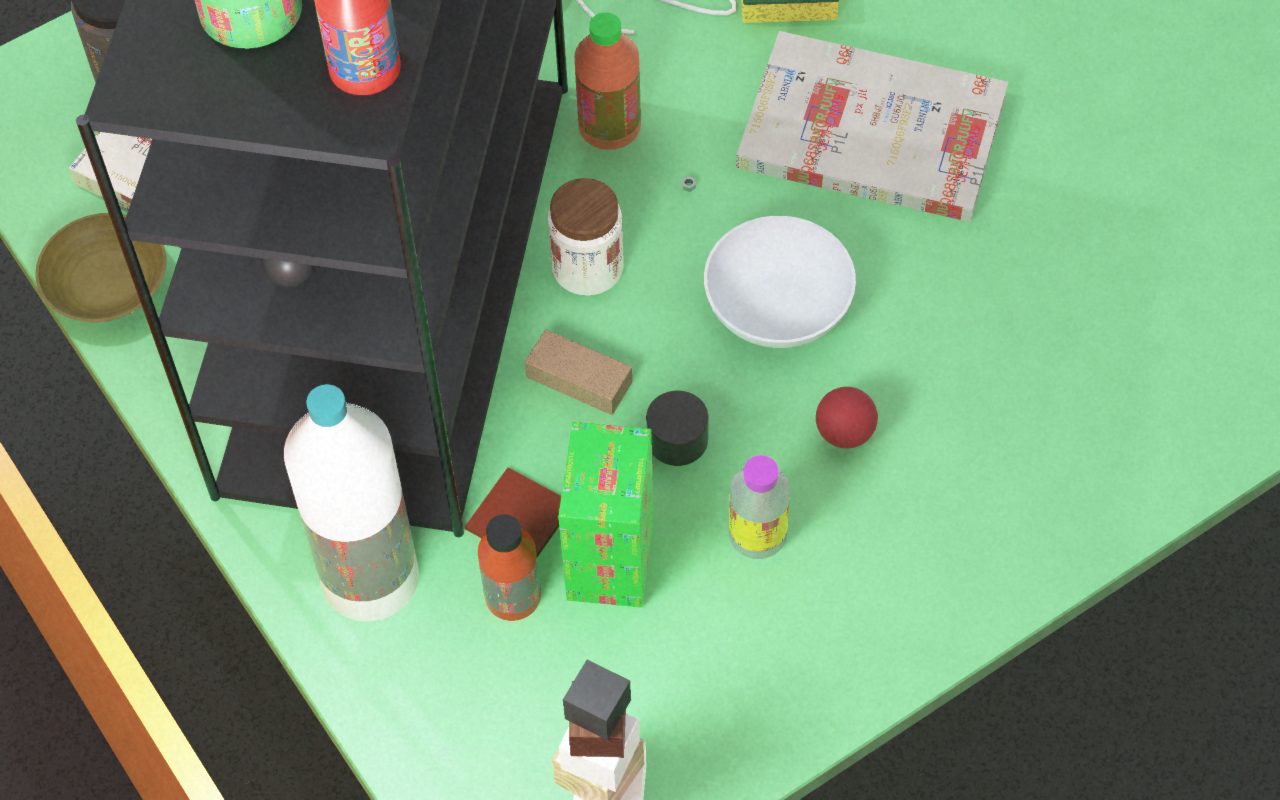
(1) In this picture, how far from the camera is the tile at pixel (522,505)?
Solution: about 222 cm
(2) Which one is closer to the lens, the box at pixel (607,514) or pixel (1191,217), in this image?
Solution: the box at pixel (607,514)
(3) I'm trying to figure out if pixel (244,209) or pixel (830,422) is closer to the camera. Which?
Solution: pixel (244,209)
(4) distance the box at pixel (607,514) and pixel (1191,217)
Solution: about 71 cm
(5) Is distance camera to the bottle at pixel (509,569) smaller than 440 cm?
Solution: yep
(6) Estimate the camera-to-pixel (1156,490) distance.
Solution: about 222 cm
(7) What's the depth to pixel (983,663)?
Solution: about 214 cm
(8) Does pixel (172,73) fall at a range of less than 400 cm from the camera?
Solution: yep
